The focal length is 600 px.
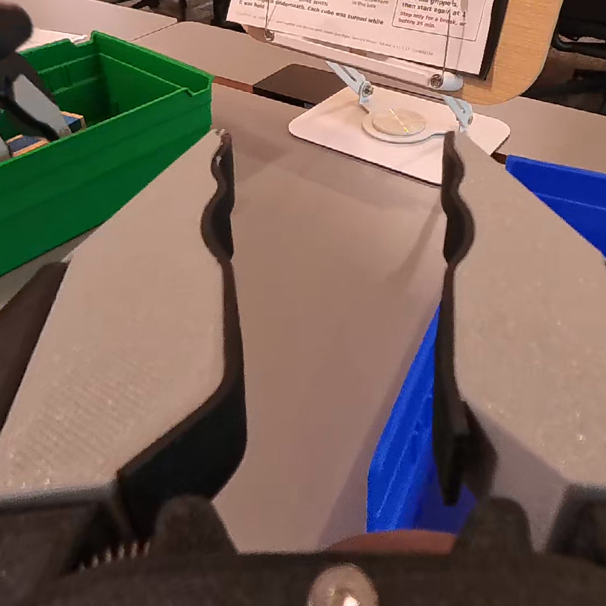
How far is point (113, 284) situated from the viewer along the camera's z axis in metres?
0.091

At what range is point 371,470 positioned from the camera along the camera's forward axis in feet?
0.865

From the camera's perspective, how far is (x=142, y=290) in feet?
0.294

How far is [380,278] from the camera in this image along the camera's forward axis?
493 millimetres

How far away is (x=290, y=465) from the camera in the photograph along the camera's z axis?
0.381 meters

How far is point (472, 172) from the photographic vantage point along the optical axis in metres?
0.111
